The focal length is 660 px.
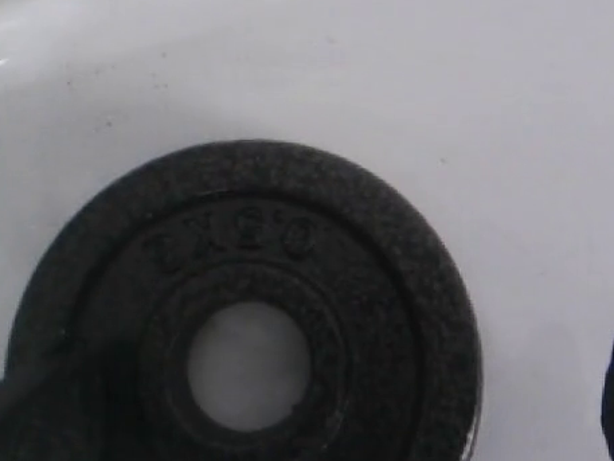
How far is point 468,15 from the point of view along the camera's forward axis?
15.3 cm

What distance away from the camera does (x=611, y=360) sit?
3.96 inches

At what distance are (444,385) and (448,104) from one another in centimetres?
6.7

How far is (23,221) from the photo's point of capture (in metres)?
0.147

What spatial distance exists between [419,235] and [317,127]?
4.4 cm

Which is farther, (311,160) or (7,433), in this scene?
(311,160)

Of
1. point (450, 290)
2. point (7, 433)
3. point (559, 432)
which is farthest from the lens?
point (559, 432)

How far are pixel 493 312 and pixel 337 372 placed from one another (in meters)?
0.045

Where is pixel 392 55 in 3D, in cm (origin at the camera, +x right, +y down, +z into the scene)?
(2.0, -4.1, 15.2)

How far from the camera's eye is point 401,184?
0.484ft

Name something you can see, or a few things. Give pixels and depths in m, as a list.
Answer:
- black plate (364, 247): 0.119 m

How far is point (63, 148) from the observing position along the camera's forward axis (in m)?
0.149

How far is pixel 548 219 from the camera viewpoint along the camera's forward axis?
147 millimetres

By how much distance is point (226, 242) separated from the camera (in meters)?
0.121

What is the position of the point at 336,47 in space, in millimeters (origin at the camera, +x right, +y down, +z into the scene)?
(7, -42, 152)

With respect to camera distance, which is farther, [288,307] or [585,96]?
[585,96]

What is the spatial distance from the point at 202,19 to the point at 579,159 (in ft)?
0.302

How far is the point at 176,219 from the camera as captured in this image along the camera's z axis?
121mm
